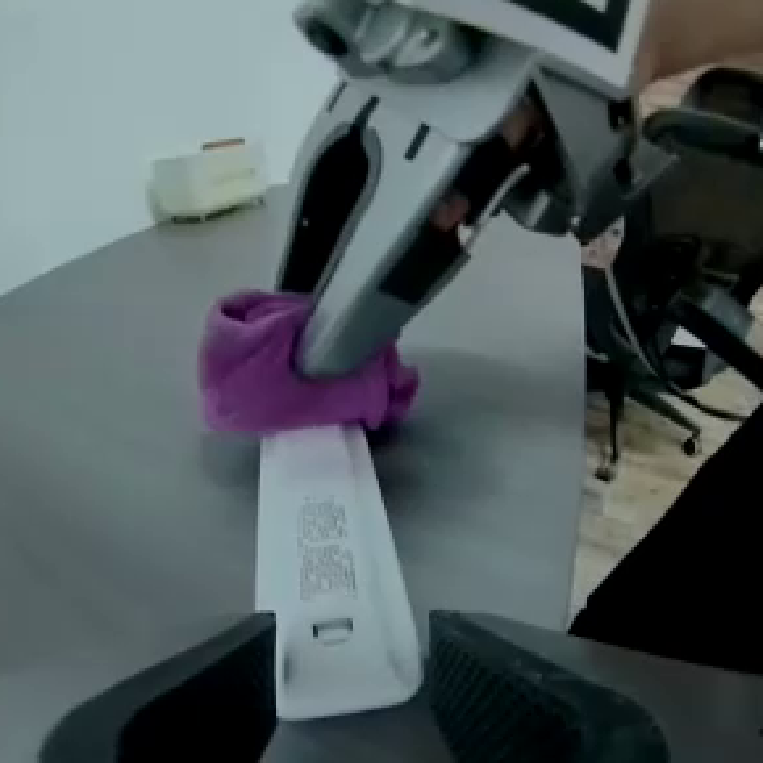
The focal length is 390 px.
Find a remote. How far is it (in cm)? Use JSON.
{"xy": [317, 540], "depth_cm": 12.3}
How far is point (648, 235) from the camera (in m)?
0.747
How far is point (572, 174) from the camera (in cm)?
9.0
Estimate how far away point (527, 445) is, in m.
0.188
